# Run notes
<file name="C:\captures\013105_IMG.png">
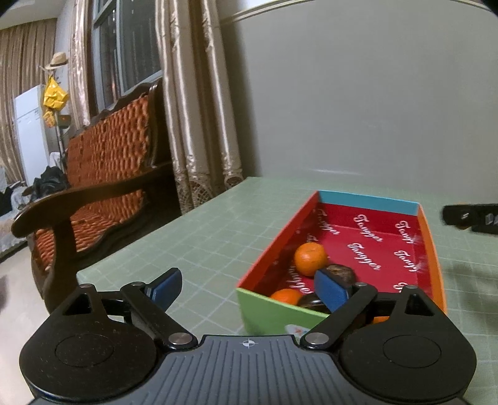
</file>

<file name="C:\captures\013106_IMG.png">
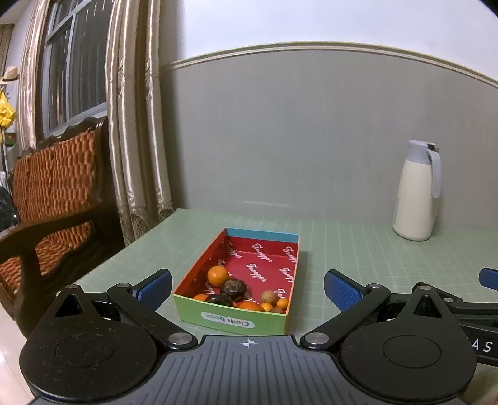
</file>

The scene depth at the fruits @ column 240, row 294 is 37.7 cm.
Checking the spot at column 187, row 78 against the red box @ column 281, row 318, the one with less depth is the red box @ column 281, row 318.
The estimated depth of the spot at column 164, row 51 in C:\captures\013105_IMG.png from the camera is 56.3 cm.
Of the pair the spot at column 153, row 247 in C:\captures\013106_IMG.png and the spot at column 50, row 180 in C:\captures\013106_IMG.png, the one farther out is the spot at column 50, row 180 in C:\captures\013106_IMG.png.
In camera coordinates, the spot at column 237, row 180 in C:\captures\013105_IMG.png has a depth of 72.6 cm.
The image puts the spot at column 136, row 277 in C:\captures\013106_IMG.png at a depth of 44.3 cm.
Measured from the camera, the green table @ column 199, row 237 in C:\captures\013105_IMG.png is 39.0 cm away.
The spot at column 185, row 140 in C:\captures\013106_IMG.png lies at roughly 80.6 cm from the camera.
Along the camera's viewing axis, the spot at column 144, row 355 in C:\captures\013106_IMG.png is 5.0 cm out.
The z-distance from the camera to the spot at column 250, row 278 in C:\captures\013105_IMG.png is 19.6 cm.
